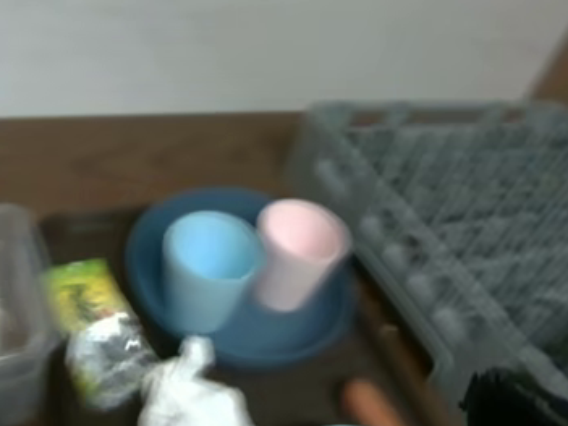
Q: Which of the white tissue at x=194, y=423 and the plate at x=264, y=339 is closer to the fingertips of the robot arm?
A: white tissue
